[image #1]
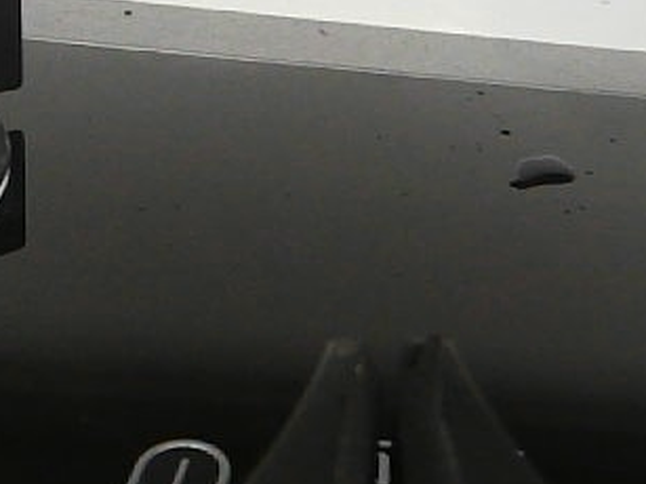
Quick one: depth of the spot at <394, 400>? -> 11.3 centimeters
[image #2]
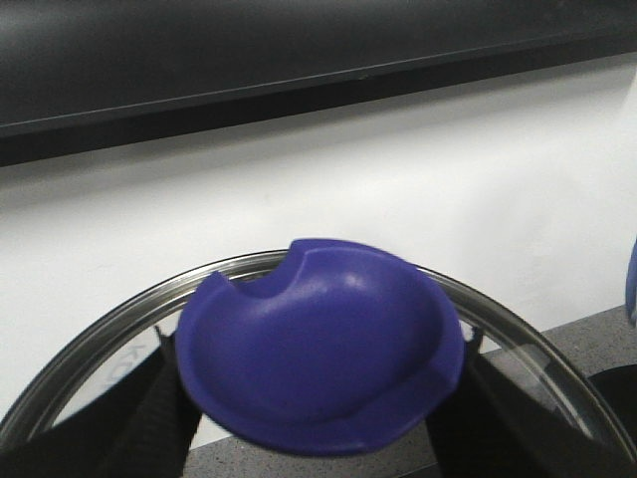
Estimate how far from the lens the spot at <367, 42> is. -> 30.8 centimeters
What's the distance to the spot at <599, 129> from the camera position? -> 46.3 centimeters
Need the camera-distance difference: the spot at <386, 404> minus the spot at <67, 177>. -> -24.4 centimeters
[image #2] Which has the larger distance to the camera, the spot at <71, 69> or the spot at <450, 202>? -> The spot at <450, 202>
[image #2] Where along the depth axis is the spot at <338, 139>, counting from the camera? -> 38.7 centimeters
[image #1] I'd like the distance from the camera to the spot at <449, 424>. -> 9.4 centimeters
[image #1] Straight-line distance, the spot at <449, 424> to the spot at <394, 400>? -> 1.9 centimeters
